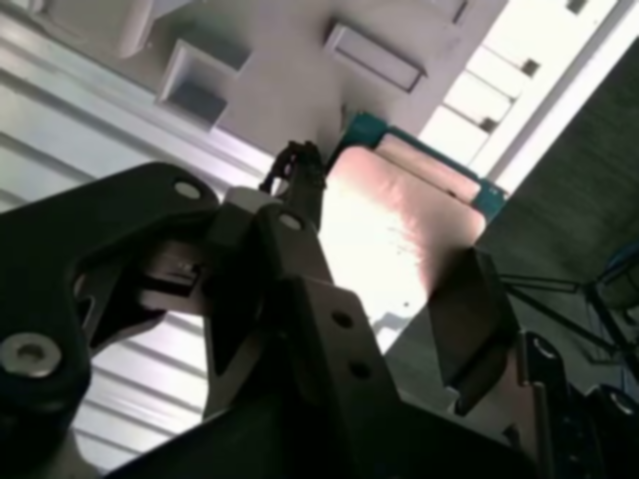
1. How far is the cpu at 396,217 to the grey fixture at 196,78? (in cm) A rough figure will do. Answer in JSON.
{"answer_cm": 23}
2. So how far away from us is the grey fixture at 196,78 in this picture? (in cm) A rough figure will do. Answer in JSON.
{"answer_cm": 33}
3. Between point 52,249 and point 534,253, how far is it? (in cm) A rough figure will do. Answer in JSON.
{"answer_cm": 137}
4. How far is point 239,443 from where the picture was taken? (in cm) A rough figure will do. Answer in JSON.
{"answer_cm": 7}
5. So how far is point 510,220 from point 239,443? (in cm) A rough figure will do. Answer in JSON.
{"answer_cm": 131}
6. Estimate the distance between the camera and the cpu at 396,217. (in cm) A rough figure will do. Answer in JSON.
{"answer_cm": 14}
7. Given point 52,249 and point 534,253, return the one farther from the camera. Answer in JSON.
{"answer": "point 534,253"}
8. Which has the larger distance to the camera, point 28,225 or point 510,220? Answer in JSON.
{"answer": "point 510,220"}
